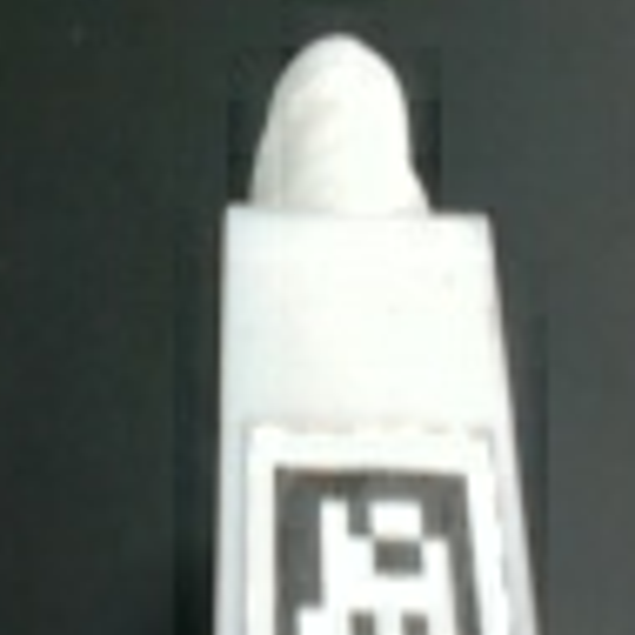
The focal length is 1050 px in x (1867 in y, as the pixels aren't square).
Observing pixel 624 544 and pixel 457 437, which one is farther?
pixel 624 544

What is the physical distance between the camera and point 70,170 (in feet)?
0.549

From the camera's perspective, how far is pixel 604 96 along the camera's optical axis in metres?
0.183

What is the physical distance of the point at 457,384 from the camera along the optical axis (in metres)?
0.112

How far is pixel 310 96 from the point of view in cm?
13.9

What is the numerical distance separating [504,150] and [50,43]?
0.077m

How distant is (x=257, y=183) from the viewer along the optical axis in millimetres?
138

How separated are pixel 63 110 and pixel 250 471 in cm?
8.2

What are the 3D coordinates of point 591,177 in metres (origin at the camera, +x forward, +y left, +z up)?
(0.175, -0.044, 0.013)

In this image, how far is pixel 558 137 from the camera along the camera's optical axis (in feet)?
0.585

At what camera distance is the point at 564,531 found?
14.5 cm

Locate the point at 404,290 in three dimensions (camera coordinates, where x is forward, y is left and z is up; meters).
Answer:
(0.117, -0.009, 0.002)

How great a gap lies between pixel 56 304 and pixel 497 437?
7.4cm

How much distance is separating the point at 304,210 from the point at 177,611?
35mm

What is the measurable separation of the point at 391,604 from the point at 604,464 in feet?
0.198

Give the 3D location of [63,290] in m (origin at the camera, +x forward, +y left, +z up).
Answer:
(0.156, 0.038, 0.002)

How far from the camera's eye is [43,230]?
16.2cm

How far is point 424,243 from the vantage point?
0.393 ft

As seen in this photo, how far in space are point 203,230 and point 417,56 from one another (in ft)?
0.145
